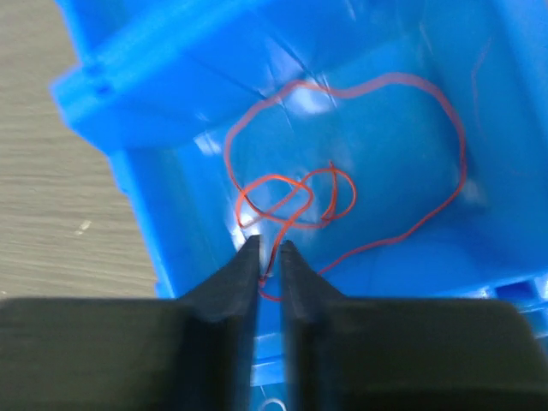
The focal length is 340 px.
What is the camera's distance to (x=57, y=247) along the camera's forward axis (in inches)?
13.60

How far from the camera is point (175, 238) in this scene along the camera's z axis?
0.815 feet

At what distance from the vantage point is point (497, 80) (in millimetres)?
129

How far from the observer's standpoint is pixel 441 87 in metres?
0.20

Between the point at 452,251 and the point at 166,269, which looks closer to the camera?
the point at 452,251

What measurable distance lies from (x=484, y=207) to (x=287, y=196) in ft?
0.42

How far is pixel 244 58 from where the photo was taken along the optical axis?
6.72 inches

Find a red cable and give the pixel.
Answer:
(295, 199)

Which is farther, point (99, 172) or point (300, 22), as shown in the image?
point (99, 172)

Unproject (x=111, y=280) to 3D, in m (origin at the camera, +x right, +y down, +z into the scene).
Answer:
(-0.159, 0.073, 0.324)

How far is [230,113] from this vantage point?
0.24m

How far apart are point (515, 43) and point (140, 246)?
11.69 inches

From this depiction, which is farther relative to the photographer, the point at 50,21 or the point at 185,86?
the point at 50,21

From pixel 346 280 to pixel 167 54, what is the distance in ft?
0.49

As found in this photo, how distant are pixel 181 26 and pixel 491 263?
0.16 metres

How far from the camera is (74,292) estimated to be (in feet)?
1.13

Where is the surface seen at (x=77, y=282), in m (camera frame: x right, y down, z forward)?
(-0.203, 0.079, 0.341)

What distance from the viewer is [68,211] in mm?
334
